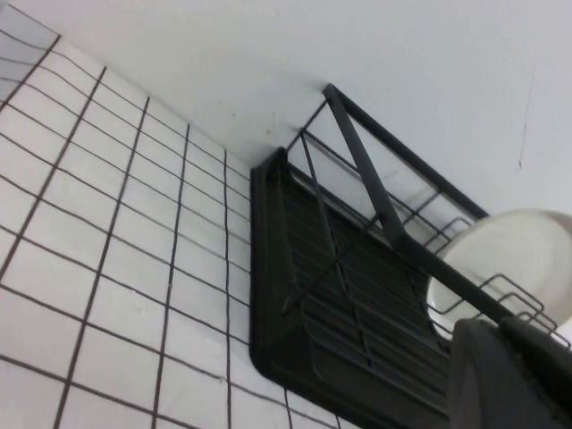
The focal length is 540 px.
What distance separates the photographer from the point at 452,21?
523mm

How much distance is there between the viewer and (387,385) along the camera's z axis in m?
0.425

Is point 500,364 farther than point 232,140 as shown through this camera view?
No

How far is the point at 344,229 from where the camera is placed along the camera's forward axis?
0.610m

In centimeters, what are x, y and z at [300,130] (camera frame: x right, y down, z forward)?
(1.3, -9.2, 56.8)

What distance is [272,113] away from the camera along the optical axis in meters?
0.558

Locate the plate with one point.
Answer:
(515, 254)

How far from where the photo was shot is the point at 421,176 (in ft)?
1.994

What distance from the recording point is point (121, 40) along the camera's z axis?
20.05 inches

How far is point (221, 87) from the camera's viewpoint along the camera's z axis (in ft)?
1.772

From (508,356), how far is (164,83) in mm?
493

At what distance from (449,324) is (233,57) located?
1.211ft

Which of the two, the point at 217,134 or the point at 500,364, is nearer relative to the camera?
the point at 500,364

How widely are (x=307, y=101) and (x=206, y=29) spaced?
119mm

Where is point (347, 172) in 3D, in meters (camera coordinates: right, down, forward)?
(0.066, -0.052, 0.608)

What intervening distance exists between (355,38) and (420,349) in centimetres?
30.6

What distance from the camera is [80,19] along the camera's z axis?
49.2cm
